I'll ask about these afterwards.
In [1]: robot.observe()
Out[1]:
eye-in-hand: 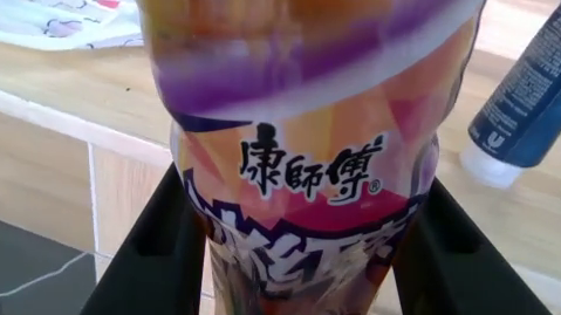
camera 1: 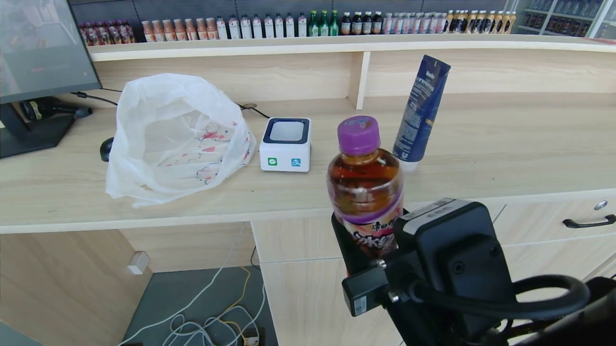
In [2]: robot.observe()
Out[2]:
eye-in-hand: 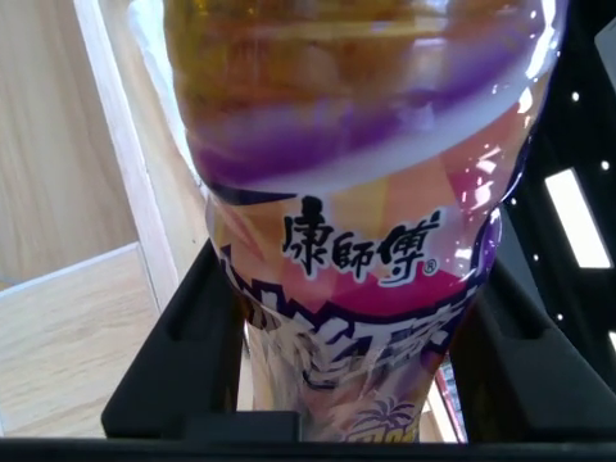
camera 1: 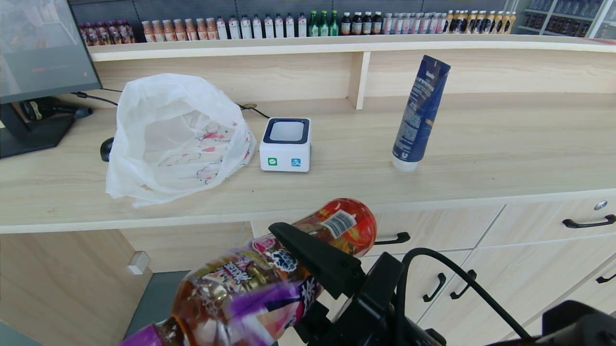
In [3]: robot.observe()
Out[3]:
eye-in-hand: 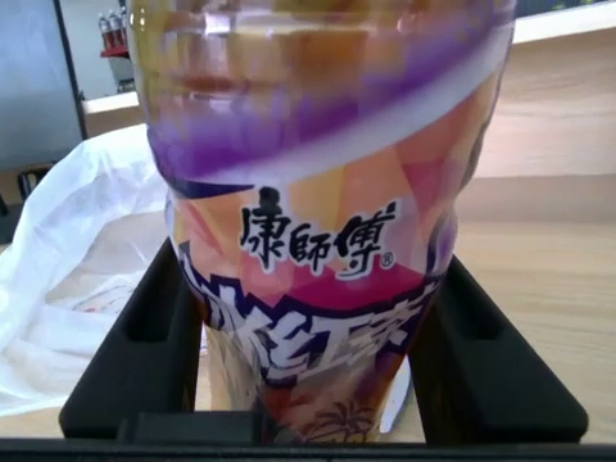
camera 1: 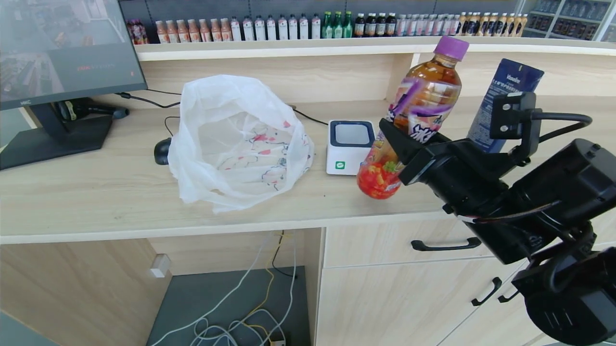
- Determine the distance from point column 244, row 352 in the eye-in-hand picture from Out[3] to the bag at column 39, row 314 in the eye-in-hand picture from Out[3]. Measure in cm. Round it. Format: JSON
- {"answer_cm": 36}
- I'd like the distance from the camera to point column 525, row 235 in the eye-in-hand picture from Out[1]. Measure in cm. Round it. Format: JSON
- {"answer_cm": 30}
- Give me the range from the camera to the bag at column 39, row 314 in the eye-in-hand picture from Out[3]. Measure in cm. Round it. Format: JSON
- {"answer_cm": 36}
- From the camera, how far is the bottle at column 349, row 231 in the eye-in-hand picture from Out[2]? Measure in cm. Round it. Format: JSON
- {"answer_cm": 7}
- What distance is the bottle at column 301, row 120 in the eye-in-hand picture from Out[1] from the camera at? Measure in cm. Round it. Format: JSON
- {"answer_cm": 6}
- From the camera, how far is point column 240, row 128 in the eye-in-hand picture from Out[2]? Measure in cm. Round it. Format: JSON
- {"answer_cm": 6}
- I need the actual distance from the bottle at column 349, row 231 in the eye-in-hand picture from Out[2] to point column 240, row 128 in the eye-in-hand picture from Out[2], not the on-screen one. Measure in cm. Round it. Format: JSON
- {"answer_cm": 2}
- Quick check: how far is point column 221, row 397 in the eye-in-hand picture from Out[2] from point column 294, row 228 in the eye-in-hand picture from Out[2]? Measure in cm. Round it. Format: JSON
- {"answer_cm": 3}
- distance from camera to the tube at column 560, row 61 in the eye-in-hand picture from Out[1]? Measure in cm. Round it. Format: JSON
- {"answer_cm": 27}
